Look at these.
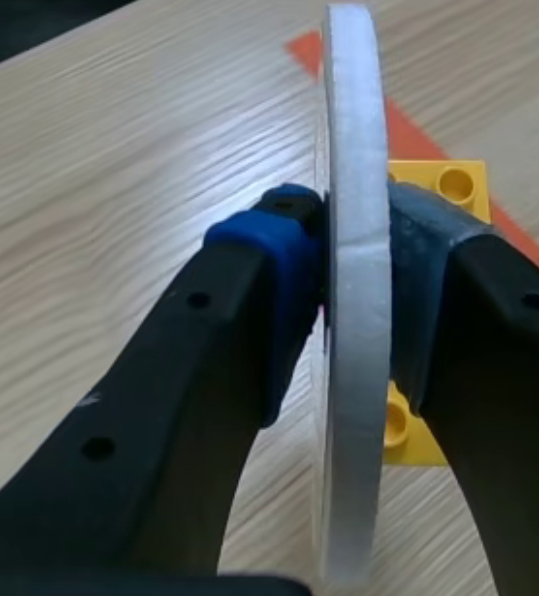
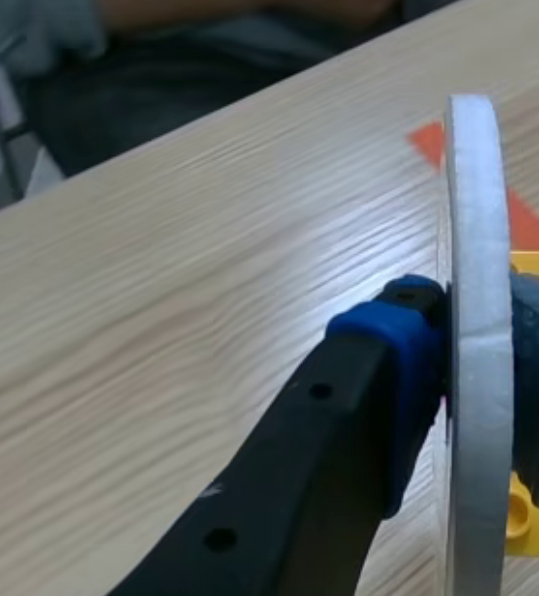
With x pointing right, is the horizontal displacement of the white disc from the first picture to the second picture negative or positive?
Positive
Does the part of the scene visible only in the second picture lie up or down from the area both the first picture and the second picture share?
Up
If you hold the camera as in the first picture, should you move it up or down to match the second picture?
Up
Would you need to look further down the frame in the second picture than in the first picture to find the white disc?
Yes
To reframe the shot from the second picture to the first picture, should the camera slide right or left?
Right
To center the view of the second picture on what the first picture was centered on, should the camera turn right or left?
Right
